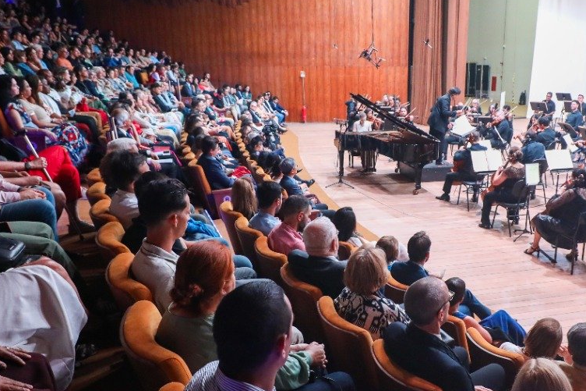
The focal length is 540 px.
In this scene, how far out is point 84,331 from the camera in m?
3.14

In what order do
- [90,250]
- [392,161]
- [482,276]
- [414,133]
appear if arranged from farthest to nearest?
[392,161] > [414,133] > [482,276] > [90,250]

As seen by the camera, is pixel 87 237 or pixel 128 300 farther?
pixel 87 237

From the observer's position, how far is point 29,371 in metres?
2.01

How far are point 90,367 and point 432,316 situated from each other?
1.72m

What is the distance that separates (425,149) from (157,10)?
37.7 feet

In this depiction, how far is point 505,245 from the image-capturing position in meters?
6.04

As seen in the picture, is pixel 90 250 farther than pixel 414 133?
No

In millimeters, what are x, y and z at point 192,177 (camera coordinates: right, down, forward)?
(-920, -162, 5468)

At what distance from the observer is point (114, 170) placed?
12.7 feet

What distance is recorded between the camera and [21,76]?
25.6 ft

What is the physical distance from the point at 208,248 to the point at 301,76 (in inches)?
643

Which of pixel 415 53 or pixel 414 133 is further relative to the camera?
pixel 415 53

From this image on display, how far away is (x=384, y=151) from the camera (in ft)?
30.4

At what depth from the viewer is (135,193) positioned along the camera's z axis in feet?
12.5

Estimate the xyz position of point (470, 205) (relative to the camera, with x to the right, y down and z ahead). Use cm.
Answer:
(268, 15, 783)

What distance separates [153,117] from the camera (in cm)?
1025

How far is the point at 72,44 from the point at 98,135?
24.1ft

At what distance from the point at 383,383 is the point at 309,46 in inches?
652

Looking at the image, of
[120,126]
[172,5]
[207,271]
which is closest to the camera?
[207,271]

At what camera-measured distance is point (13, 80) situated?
5.59 m

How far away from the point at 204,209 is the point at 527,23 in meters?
18.5

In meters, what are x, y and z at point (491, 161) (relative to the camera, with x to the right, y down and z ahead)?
(2.74, -0.47, 7.13)
